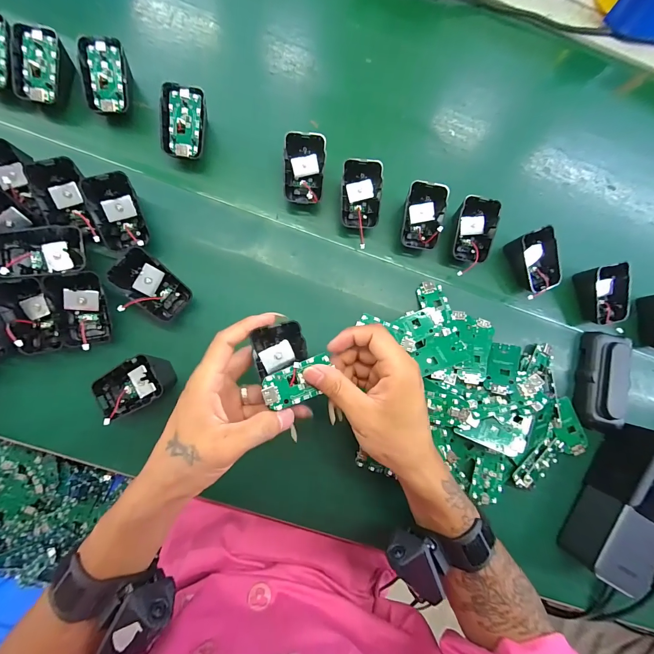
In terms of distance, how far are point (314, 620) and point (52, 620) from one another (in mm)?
218

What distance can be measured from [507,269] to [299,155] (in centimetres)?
27.8

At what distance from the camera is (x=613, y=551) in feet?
1.02

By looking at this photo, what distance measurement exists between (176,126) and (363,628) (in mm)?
565

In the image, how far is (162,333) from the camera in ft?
1.09

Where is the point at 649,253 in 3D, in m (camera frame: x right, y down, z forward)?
(0.439, -0.100, 0.434)

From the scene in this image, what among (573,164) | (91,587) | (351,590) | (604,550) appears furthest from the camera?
(573,164)

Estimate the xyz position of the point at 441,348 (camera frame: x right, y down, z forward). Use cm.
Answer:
(12.1, 2.3, 33.6)

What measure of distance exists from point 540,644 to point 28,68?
2.359 ft

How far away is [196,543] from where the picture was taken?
369 mm

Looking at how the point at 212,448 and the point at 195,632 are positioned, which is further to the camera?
the point at 195,632

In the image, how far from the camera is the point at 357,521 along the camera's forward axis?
1.054 feet

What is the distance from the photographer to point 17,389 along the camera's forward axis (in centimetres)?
31.7

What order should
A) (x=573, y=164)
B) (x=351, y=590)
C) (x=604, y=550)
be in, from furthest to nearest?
(x=573, y=164) → (x=351, y=590) → (x=604, y=550)

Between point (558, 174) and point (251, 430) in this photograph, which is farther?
point (558, 174)

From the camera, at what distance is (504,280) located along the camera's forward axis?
390 millimetres

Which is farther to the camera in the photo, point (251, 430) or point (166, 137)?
point (166, 137)

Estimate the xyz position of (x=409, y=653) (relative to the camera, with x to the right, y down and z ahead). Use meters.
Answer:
(0.080, 0.314, 0.307)

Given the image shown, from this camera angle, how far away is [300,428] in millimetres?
353

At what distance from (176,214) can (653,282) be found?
640mm

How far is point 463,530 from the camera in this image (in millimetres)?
259

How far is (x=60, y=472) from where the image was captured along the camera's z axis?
62.7cm

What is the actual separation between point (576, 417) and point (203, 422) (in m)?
0.40
